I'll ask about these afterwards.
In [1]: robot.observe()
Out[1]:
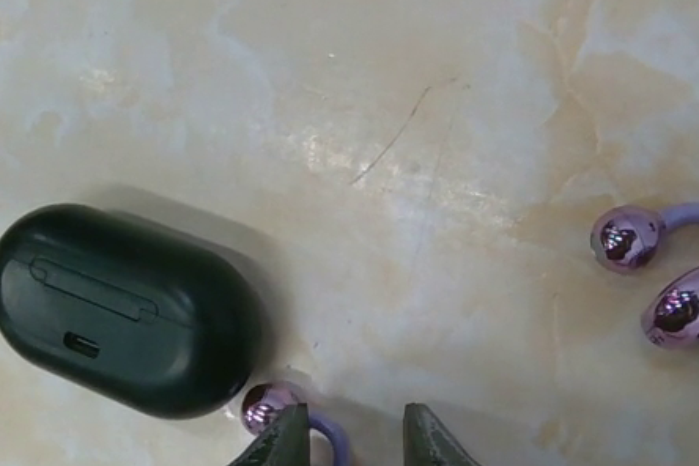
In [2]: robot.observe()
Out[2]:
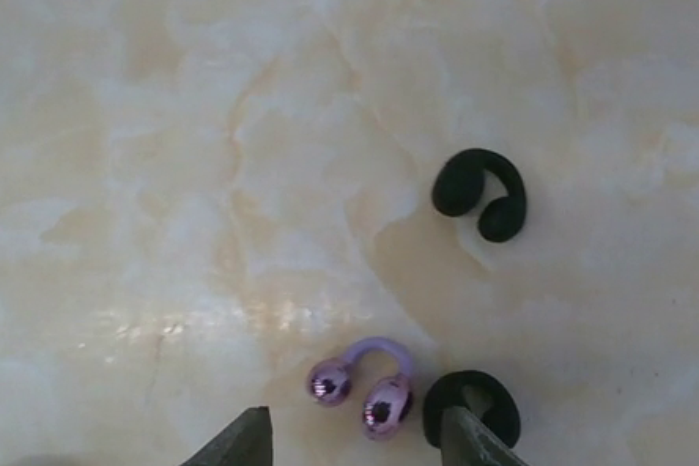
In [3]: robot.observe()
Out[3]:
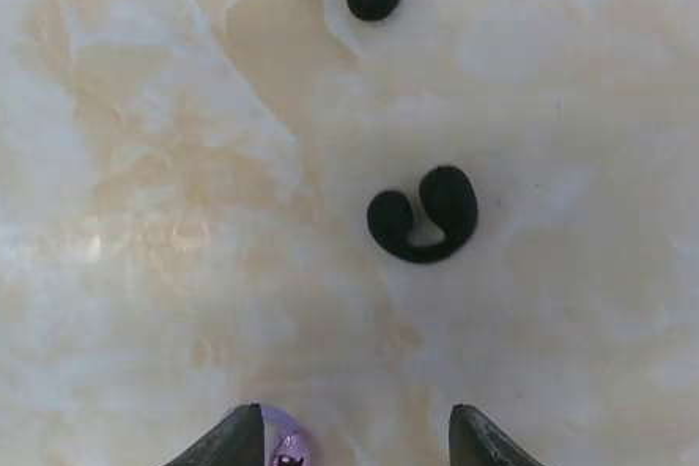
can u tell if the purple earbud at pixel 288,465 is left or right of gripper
left
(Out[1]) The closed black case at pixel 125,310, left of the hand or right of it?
left
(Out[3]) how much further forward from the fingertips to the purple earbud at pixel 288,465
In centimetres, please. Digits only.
0.7
